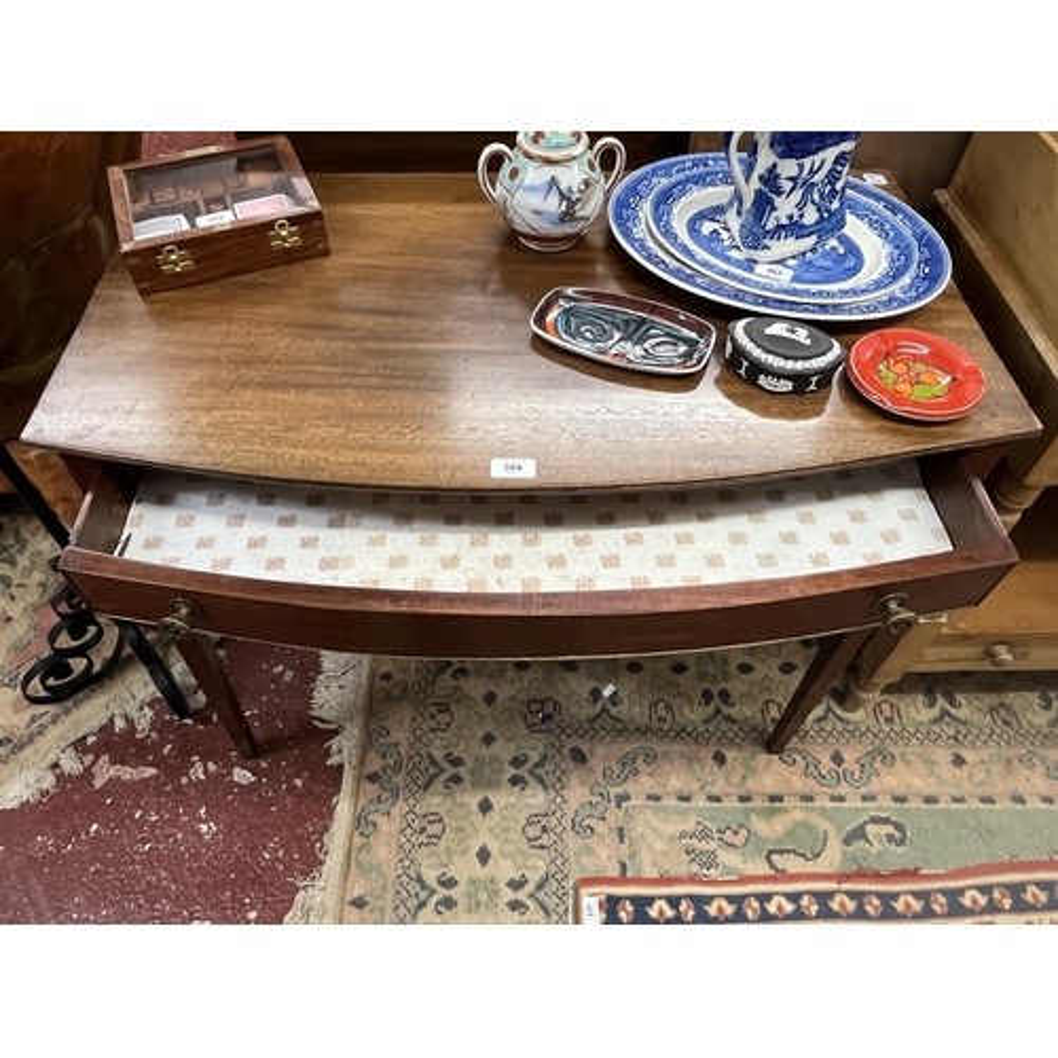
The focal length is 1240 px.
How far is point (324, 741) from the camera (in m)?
1.68
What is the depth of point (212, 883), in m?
1.56
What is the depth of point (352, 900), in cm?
155.5
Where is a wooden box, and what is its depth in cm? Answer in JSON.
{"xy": [214, 214], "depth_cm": 138.2}
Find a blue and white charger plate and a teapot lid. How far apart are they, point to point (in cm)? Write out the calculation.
Blue and white charger plate: pixel (756, 301), depth ≈ 135.4 cm
Teapot lid: pixel (553, 144), depth ≈ 135.7 cm
Offset across the image ≈ 28.0 cm
Depth offset = 135.7 − 135.4 = 0.3 cm
Distance = √(offset across the image² + depth offset²) = √(28.0² + 0.3²) = 28.0 cm
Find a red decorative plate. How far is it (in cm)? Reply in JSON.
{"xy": [915, 375], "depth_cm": 130.2}
